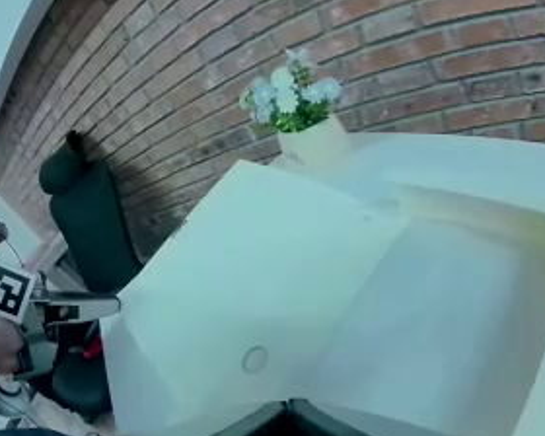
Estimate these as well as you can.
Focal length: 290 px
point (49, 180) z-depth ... 107.8 cm.
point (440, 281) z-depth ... 23.5 cm.
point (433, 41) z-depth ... 52.6 cm.
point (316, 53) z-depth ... 63.5 cm.
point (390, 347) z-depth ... 21.3 cm.
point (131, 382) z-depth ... 32.5 cm.
